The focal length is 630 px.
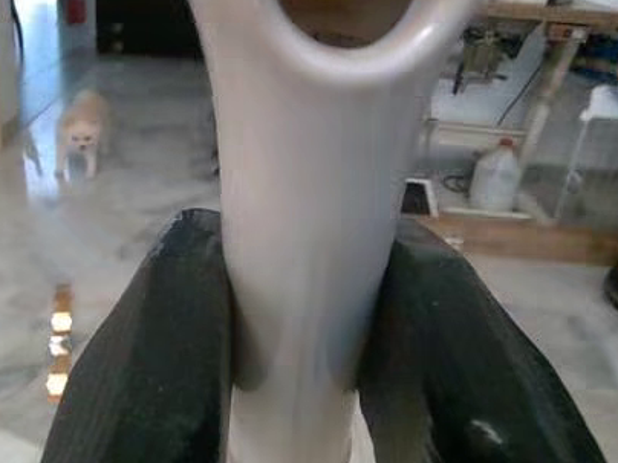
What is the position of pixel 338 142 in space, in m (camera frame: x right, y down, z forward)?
(0.003, -0.009, 0.062)

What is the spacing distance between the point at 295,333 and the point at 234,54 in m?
0.036

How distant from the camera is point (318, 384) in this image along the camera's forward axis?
0.284 feet

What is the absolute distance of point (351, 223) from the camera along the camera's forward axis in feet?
0.224

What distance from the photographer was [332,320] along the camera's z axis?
0.255 ft

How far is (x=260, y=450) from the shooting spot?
0.099 meters

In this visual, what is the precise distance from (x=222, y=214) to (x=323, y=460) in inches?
1.96

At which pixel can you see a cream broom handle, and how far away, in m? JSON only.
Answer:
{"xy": [312, 210], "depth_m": 0.066}

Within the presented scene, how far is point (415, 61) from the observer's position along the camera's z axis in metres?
0.060

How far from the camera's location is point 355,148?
0.206 feet

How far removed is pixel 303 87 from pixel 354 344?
3.8 cm

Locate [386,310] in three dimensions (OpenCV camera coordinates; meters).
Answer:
(0.010, 0.010, 0.080)

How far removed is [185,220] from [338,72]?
45mm

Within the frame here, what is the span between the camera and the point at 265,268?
0.237 feet

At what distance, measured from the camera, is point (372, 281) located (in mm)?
77
